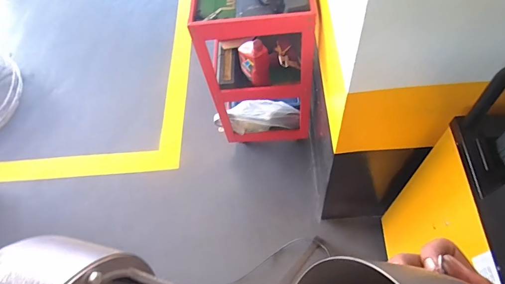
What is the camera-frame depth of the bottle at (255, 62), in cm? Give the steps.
Opposite edges: (254, 39), (261, 86)
True span parallel to the image plane ≈ 15.7 cm
Span in pixels = √((261 − 254)² + (86 − 39)²) = 48 px
Focal length ≈ 340 px
Distance from the camera = focal length × true span ÷ span in pixels = 340 × 15.7 ÷ 48 = 111.2 cm
